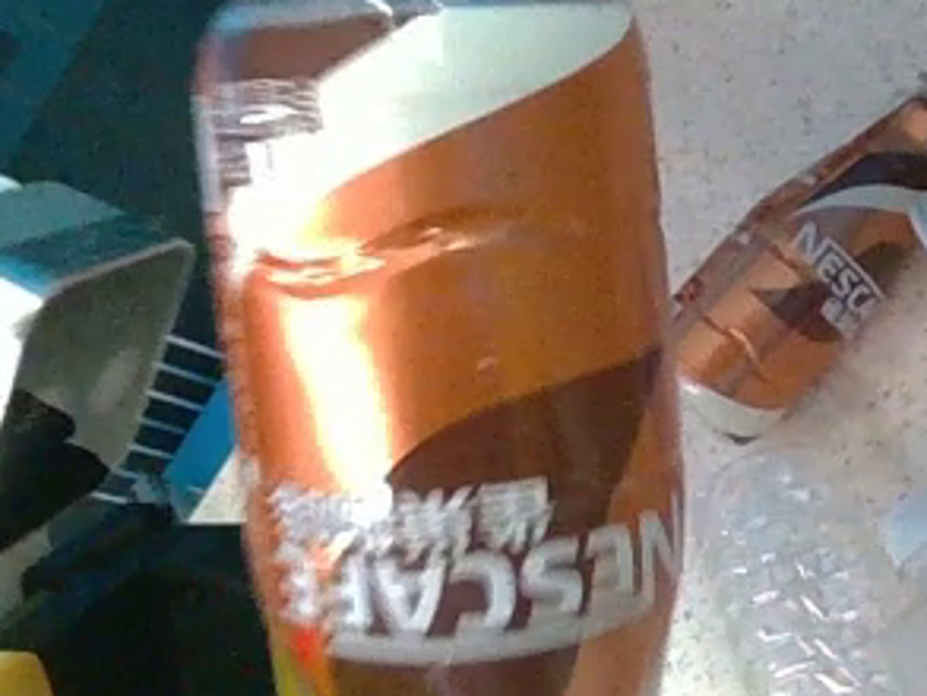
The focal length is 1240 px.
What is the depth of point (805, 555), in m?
0.417
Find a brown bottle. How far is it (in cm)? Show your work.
Pixel: (786, 292)
Opposite edges: (787, 184), (892, 280)
Span in the image = √((892 - 787)² + (280 - 184)²) = 142 px
True span ≈ 5.0 cm
Distance from the camera = focal length × true span / span in the image = 1240 × 5.0 / 142 = 43.7 cm
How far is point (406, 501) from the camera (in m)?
0.140
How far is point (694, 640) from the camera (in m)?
0.460
